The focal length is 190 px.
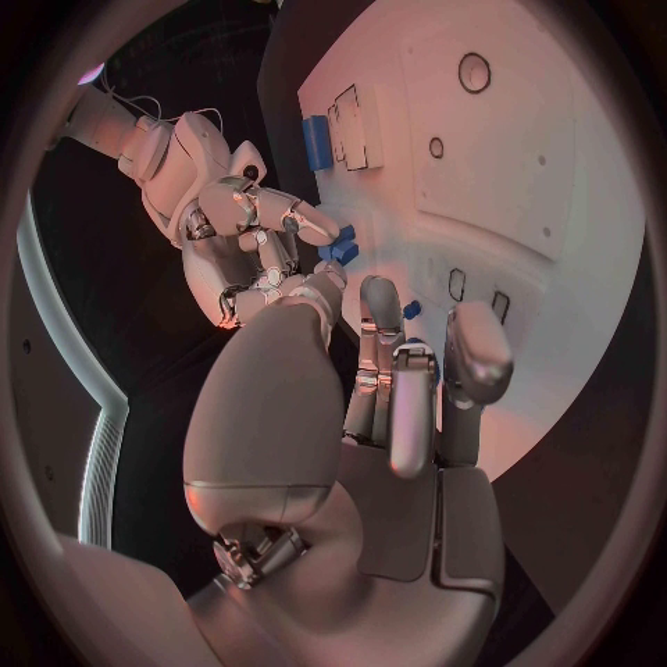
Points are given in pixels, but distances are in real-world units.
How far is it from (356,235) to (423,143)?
12.7cm

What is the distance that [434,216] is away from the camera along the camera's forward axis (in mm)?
127

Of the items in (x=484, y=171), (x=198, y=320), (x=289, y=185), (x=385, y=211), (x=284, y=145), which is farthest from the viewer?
(x=198, y=320)

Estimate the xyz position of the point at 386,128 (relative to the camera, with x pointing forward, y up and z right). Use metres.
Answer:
(0.124, 0.143, 0.045)

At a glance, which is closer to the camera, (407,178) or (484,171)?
(484,171)

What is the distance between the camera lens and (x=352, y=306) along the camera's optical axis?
1.186 feet

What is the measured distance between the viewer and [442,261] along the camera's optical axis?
13.2cm

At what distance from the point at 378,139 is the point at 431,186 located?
6.8 cm

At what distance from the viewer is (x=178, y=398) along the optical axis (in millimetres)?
842

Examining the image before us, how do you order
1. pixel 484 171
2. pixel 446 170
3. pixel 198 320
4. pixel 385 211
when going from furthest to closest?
pixel 198 320 → pixel 385 211 → pixel 446 170 → pixel 484 171

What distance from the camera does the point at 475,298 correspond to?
0.114 m

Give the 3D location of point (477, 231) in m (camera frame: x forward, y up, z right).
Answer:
(0.099, 0.055, 0.096)

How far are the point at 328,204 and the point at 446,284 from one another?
0.208 metres

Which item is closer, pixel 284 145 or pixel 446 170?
pixel 446 170

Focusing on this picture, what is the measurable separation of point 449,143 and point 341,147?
0.129 m

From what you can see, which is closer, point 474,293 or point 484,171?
point 484,171

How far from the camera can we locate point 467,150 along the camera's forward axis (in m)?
0.076

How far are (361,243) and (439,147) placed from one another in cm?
13.5

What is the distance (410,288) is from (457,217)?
0.294ft

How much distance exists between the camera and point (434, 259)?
13.9cm

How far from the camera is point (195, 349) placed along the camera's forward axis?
107.6 cm

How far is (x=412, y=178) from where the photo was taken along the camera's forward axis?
129mm

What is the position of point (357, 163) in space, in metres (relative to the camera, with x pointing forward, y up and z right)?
(0.151, 0.129, 0.021)
